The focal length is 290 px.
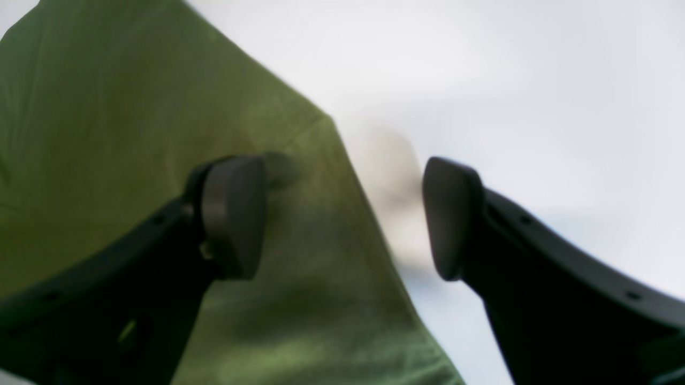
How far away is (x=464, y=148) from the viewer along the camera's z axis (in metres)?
0.12

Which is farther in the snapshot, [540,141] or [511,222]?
[540,141]

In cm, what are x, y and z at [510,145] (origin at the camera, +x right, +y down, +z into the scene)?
(6.9, -2.0, 12.1)

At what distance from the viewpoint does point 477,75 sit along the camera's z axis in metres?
0.12

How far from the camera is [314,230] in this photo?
0.435 feet

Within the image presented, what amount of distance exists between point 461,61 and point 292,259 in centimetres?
11.3

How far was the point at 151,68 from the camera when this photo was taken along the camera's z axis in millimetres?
138

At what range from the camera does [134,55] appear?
0.452 feet

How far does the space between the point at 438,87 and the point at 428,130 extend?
1.9 centimetres

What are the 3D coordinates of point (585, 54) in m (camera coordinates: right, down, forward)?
(0.097, -0.055, 0.116)

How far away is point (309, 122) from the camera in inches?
5.33

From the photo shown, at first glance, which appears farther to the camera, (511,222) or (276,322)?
(276,322)

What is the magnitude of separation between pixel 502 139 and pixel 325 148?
7.5 centimetres

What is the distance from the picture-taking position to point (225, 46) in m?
0.14

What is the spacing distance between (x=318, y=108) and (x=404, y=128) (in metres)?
0.04

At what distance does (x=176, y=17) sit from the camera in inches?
5.43
